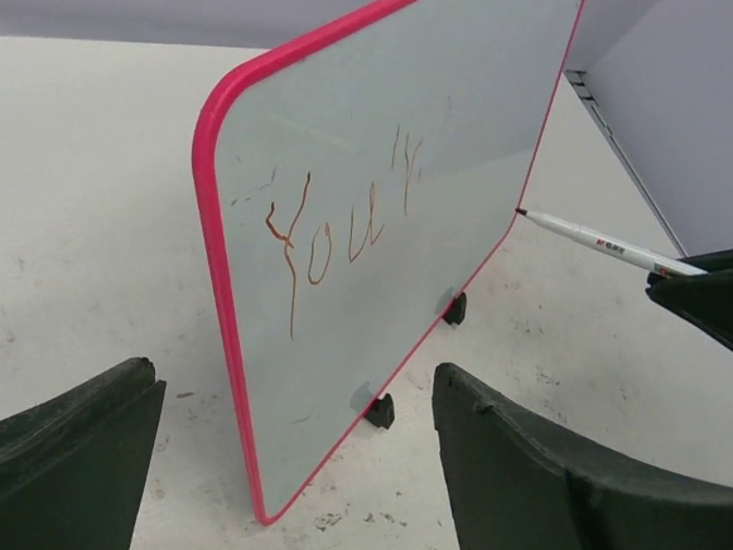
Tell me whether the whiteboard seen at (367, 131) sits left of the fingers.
no
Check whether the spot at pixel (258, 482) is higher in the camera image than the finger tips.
No.
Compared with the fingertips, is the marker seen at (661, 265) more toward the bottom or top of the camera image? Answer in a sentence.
The marker seen at (661, 265) is closer to the top edge than the fingertips.
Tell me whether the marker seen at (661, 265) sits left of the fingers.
no
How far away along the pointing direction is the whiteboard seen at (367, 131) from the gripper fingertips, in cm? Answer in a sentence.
Depth-wise, along the approach, the whiteboard seen at (367, 131) lies in front of the fingers by 13.1 cm.
